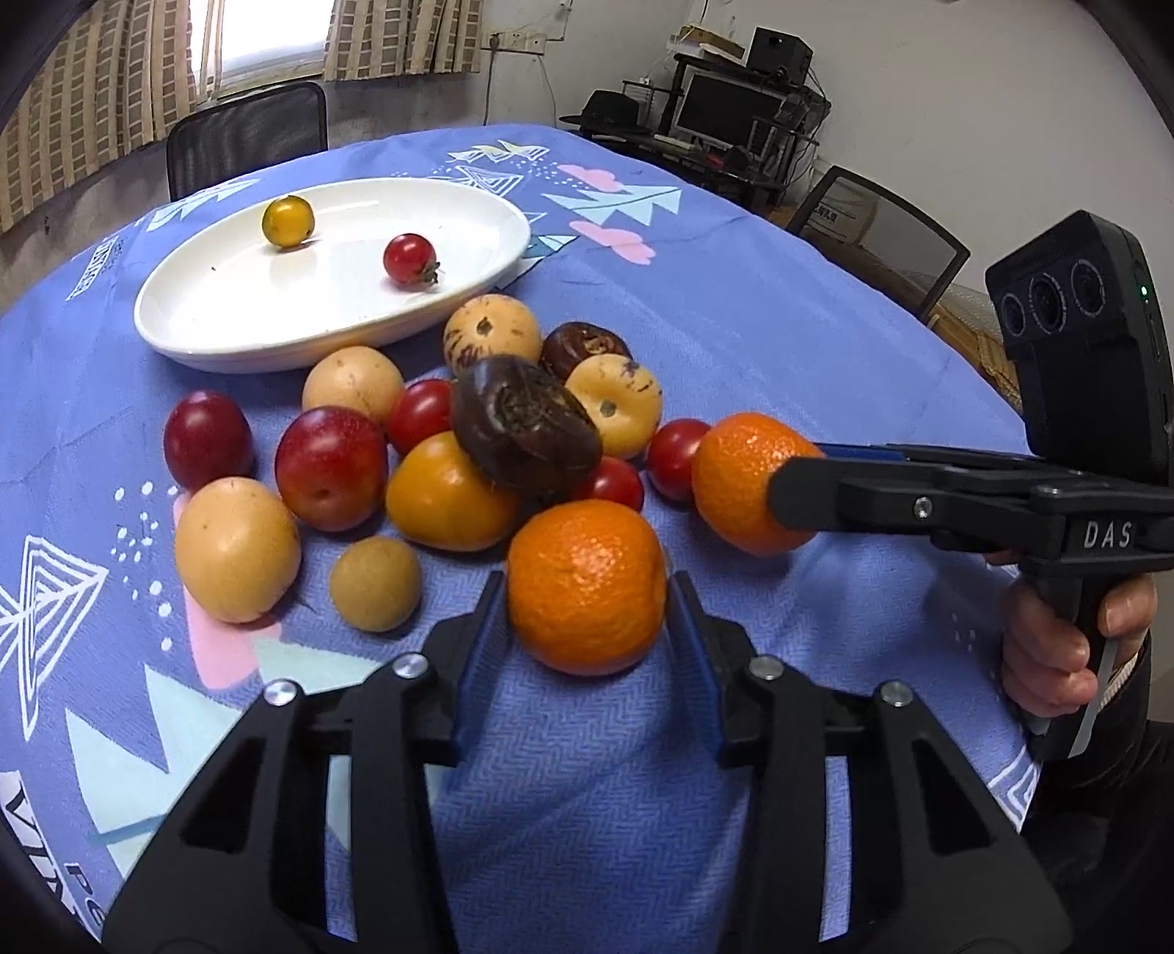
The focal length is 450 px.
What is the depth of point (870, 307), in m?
0.329
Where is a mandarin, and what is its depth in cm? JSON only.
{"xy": [585, 568], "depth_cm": 10.0}
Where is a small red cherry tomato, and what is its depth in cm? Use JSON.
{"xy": [617, 481], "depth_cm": 14.2}
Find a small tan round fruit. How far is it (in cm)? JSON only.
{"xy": [621, 395], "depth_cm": 15.9}
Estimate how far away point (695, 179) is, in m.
1.125
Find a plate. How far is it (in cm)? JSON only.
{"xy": [230, 303], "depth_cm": 19.9}
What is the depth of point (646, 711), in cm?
11.2
